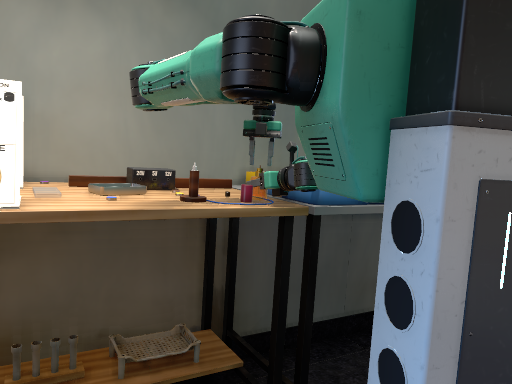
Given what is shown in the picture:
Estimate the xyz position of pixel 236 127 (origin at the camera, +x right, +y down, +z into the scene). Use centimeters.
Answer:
(-8.1, -26.7, 169.1)

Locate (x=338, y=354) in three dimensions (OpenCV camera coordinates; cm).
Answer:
(38.9, 76.6, 192.4)

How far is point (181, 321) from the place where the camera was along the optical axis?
5.474 feet

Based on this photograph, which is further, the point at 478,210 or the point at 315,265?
the point at 315,265

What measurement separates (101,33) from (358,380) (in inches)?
65.72

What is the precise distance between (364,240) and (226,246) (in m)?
0.81

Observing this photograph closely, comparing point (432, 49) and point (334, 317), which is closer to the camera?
point (432, 49)

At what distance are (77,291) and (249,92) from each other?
3.839ft

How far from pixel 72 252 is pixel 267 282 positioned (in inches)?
33.20

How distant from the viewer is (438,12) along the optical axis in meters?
0.48

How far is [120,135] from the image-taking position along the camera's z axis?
1.46 meters

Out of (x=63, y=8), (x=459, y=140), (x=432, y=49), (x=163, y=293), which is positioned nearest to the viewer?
(x=459, y=140)

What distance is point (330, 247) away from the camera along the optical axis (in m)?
2.03

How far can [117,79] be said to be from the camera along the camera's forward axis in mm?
1436

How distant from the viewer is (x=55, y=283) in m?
1.41

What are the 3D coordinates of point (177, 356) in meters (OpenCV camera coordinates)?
(-0.273, 0.571, 1.417)

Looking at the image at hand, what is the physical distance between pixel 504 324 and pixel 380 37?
1.272ft

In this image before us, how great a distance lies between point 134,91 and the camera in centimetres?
92.0

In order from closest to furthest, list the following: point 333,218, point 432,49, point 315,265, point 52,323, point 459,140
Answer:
point 459,140 → point 432,49 → point 315,265 → point 52,323 → point 333,218

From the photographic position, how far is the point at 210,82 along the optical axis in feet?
2.15

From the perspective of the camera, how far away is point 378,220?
7.147ft

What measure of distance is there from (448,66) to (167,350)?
124.6 cm

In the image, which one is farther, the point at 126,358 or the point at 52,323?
the point at 52,323
